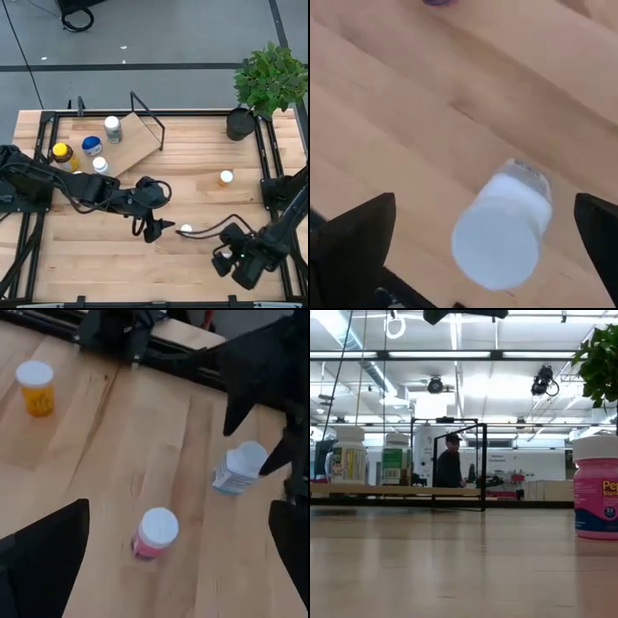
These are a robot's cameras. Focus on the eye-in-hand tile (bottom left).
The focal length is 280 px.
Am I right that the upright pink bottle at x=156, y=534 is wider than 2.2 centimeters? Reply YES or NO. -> YES
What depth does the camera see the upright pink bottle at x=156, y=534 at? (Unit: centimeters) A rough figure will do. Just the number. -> 27
